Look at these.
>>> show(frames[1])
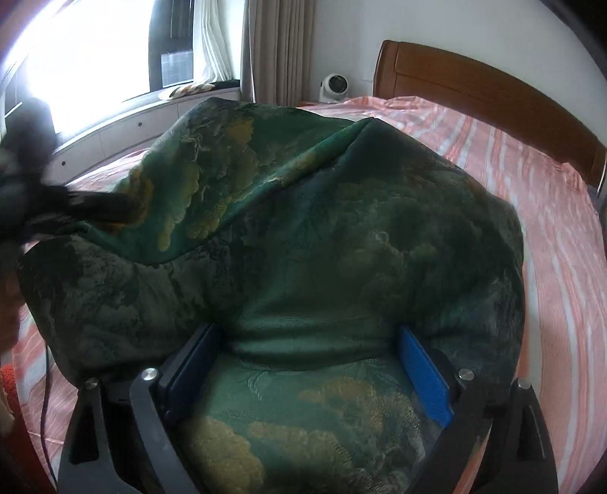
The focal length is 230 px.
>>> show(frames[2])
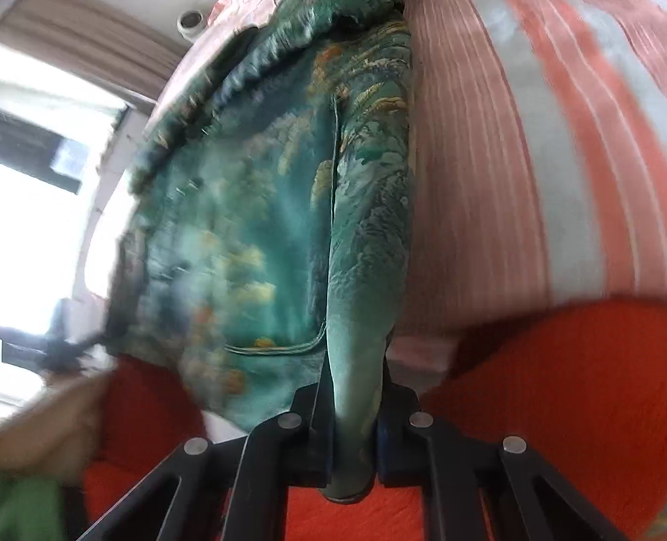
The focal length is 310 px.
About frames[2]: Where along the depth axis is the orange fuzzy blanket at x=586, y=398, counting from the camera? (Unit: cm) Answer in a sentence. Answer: The depth of the orange fuzzy blanket at x=586, y=398 is 7.9 cm.
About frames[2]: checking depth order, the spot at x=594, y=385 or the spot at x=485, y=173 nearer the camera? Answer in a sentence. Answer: Looking at the spot at x=594, y=385 and the spot at x=485, y=173, what sits nearer the lens is the spot at x=594, y=385.
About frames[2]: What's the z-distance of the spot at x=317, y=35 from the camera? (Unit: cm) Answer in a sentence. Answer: The distance between the lens and the spot at x=317, y=35 is 21.5 cm.
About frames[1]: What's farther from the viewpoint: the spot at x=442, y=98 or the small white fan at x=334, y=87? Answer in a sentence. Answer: Between the small white fan at x=334, y=87 and the spot at x=442, y=98, the one that lies farther from the camera is the small white fan at x=334, y=87.
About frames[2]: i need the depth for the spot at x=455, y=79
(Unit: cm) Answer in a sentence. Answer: Looking through the camera, the spot at x=455, y=79 is about 15.2 cm away.
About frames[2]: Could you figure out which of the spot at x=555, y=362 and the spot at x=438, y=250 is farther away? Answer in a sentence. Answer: Between the spot at x=438, y=250 and the spot at x=555, y=362, the one that lies farther from the camera is the spot at x=438, y=250.
